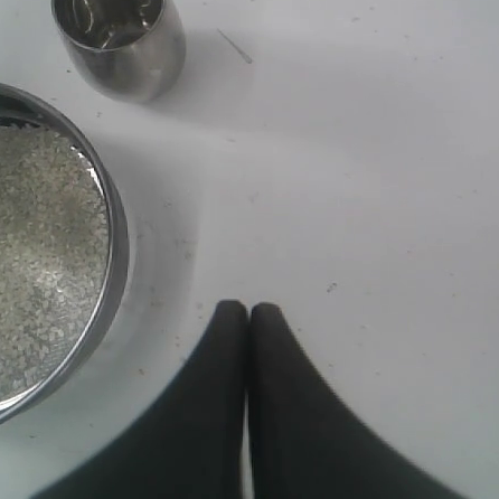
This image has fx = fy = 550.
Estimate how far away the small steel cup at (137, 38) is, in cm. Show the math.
True size: about 8.3 cm
Edge pixels: (63, 38), (184, 38)
Size in the image = 184 - 63 = 121 px
Depth = focal length * true size / size in the image = 550 * 8.3 / 121 = 37.7 cm
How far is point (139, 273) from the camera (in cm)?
38.2
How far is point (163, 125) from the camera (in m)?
0.414
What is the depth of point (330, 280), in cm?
37.3
